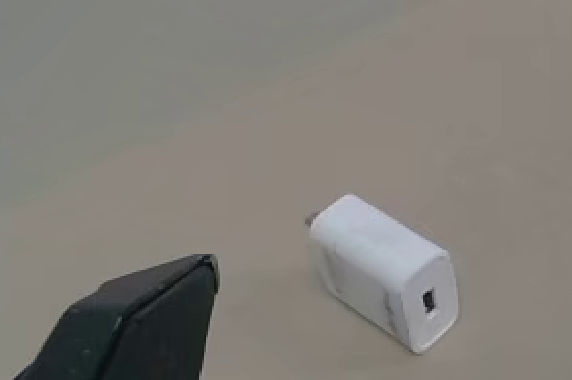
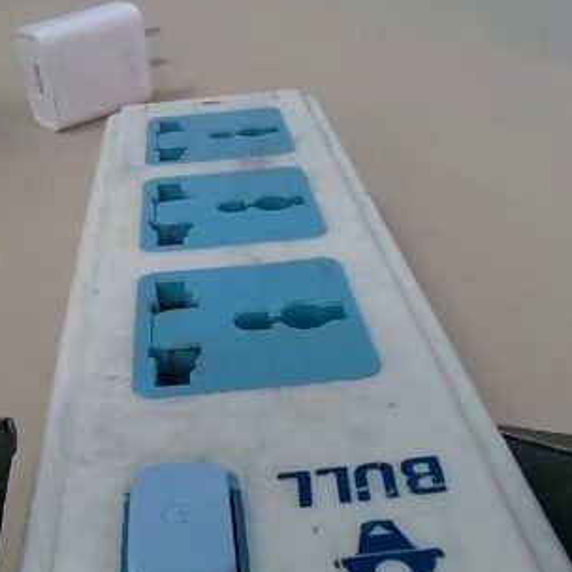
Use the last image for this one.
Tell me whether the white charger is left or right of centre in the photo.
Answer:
Left.
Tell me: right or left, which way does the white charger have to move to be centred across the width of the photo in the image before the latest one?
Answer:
Left.
